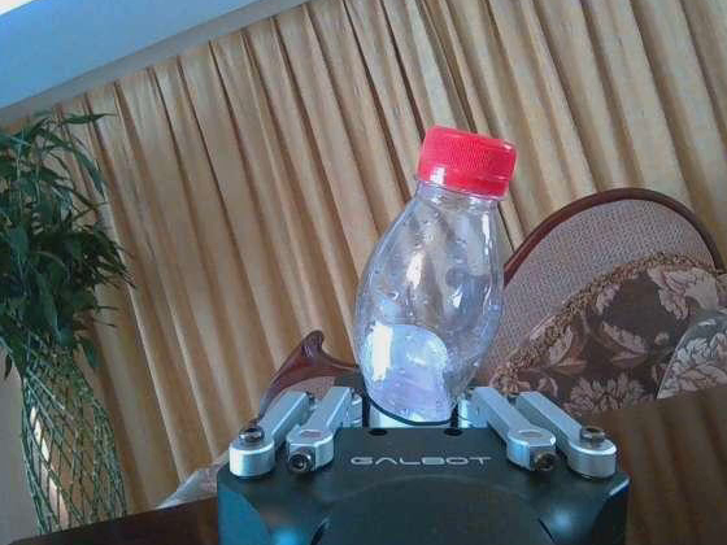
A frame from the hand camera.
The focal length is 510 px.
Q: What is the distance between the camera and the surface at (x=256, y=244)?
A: 97.2 inches
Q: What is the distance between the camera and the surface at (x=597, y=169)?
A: 84.2 inches
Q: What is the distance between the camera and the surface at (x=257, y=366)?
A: 98.7 inches
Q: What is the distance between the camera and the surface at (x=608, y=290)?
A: 54.7 inches
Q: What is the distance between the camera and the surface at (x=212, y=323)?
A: 99.8 inches
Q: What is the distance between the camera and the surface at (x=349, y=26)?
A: 91.5 inches
